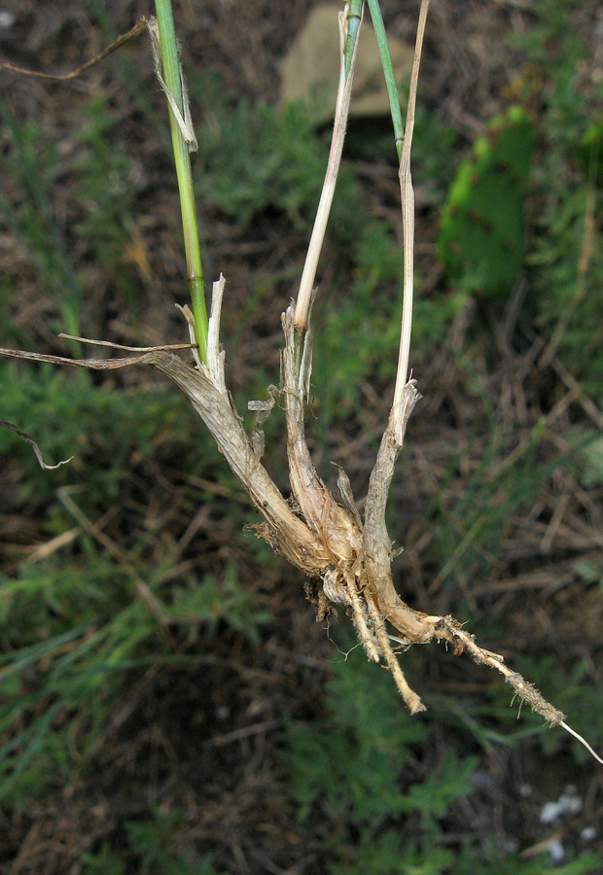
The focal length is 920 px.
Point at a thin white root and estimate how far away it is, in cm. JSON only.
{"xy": [392, 659], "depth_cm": 14.5}
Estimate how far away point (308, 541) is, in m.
0.157
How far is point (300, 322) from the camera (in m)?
0.152
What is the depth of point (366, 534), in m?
0.153
